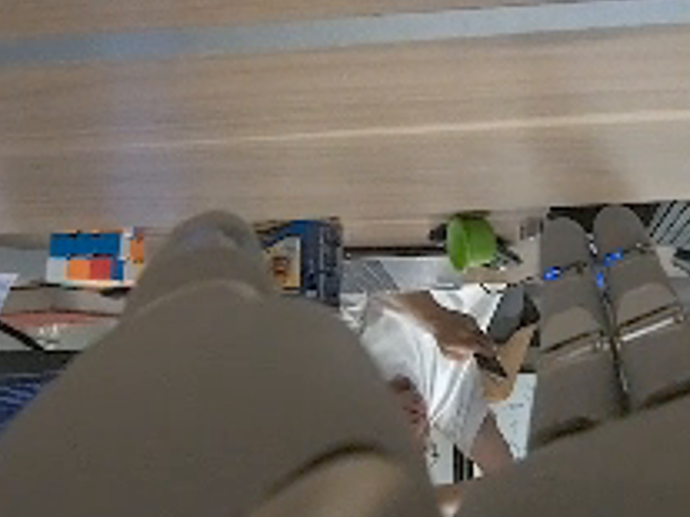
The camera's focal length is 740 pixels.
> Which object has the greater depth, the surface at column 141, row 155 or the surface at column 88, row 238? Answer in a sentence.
In this photo, of the surface at column 141, row 155 and the surface at column 88, row 238, the more distant one is the surface at column 88, row 238.
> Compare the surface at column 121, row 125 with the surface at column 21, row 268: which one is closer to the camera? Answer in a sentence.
Weighing the surface at column 121, row 125 against the surface at column 21, row 268 for camera distance, the nearer is the surface at column 121, row 125.
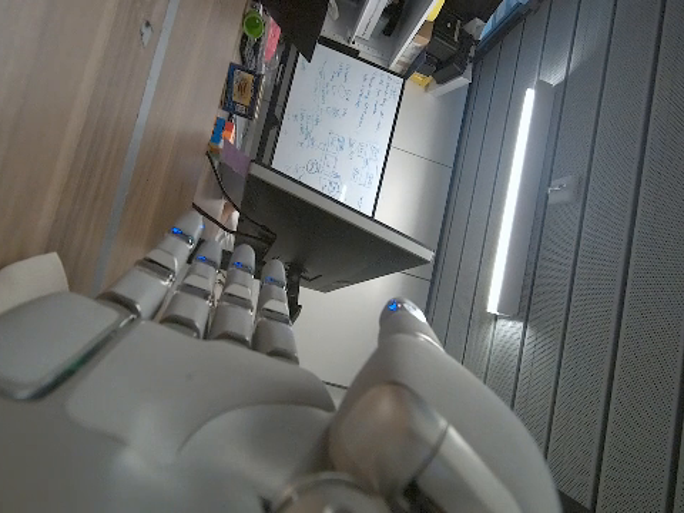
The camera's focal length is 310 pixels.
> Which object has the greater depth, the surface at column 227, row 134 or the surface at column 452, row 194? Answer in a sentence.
In this photo, of the surface at column 227, row 134 and the surface at column 452, row 194, the more distant one is the surface at column 452, row 194.
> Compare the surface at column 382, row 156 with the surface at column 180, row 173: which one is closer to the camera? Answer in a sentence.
Weighing the surface at column 382, row 156 against the surface at column 180, row 173 for camera distance, the nearer is the surface at column 180, row 173.
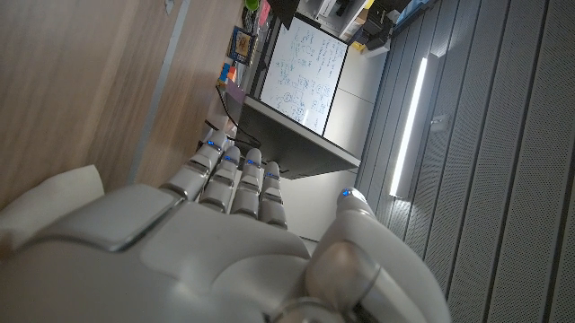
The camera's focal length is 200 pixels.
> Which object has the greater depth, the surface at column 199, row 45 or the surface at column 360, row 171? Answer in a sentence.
In this photo, of the surface at column 199, row 45 and the surface at column 360, row 171, the more distant one is the surface at column 360, row 171.
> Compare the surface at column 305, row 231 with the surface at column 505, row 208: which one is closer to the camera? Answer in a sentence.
Weighing the surface at column 305, row 231 against the surface at column 505, row 208 for camera distance, the nearer is the surface at column 505, row 208.
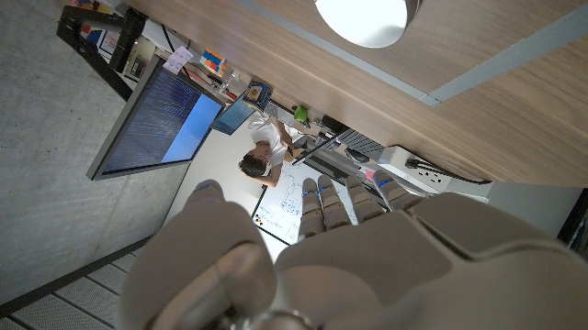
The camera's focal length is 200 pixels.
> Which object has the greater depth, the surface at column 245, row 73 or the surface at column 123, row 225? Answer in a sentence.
In this photo, of the surface at column 245, row 73 and the surface at column 123, row 225, the more distant one is the surface at column 123, row 225.
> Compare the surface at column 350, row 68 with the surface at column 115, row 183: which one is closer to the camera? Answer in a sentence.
Weighing the surface at column 350, row 68 against the surface at column 115, row 183 for camera distance, the nearer is the surface at column 350, row 68.
